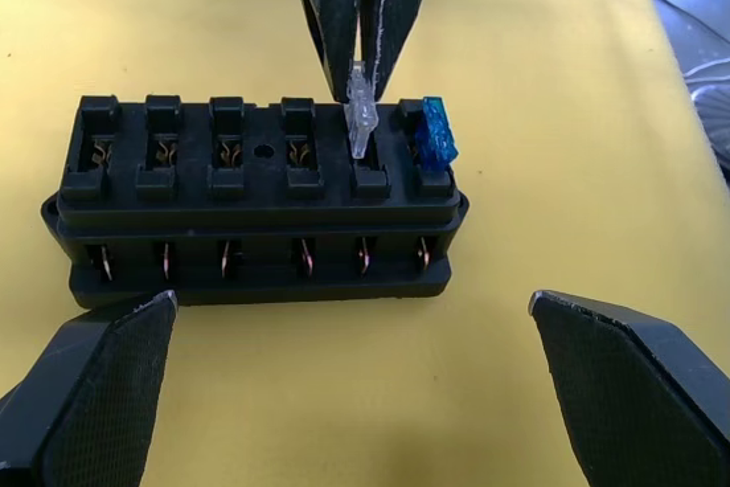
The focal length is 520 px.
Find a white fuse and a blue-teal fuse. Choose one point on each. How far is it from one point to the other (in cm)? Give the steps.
White fuse: pixel (360, 118), depth ≈ 11.5 cm
Blue-teal fuse: pixel (437, 134), depth ≈ 12.0 cm
Gap in the image plane ≈ 1.9 cm
Depth gap = 12.0 - 11.5 = 0.5 cm
Straight-line distance = √(gap in the image plane² + depth gap²) = √(1.9² + 0.5²) = 2.0 cm
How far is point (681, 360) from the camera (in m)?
0.068
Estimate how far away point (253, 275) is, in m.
0.128
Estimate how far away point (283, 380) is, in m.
0.126
